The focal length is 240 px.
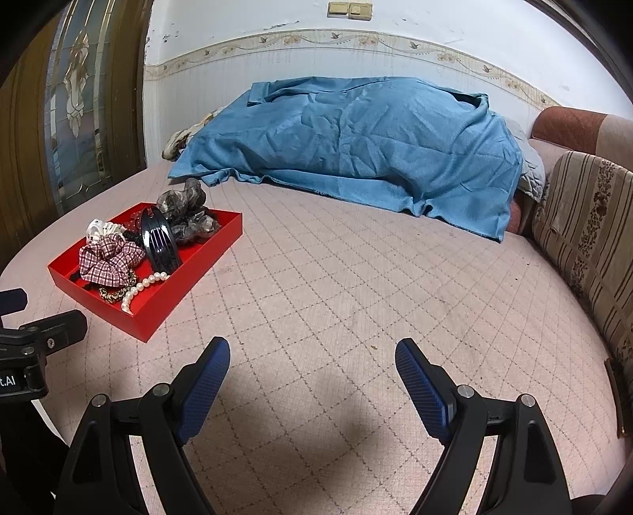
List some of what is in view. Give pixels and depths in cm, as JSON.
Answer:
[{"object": "blue blanket", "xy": [356, 146], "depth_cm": 52.1}, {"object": "tray", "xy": [158, 317], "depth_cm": 19.8}]

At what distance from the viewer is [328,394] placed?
0.562ft

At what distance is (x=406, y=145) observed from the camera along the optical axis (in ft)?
1.60

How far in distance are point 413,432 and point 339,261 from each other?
237 mm

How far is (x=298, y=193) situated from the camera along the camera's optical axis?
0.55 m

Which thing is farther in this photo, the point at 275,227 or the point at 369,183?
the point at 369,183

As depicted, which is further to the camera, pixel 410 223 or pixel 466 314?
pixel 410 223

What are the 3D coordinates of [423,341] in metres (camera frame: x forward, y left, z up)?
(0.224, -0.114, -0.069)

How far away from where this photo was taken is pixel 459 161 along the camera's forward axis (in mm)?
477

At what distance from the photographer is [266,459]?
124 millimetres

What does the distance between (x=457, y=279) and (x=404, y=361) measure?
0.28 m

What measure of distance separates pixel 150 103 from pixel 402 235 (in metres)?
1.39

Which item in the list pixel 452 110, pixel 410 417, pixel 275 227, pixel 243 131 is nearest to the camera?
pixel 410 417

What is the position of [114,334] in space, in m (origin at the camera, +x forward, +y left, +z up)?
(0.180, 0.201, -0.062)

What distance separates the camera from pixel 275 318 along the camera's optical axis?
23.6cm

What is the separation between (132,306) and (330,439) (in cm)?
23.5

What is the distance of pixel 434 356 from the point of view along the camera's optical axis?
0.21 metres

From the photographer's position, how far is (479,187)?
0.49 m
